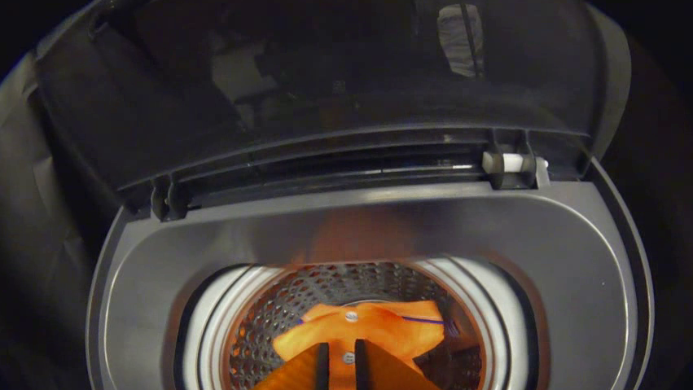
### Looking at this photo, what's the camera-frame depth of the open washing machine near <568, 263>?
10.6 centimetres

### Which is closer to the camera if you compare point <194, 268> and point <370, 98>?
Point <370, 98>

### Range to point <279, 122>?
12.5 centimetres

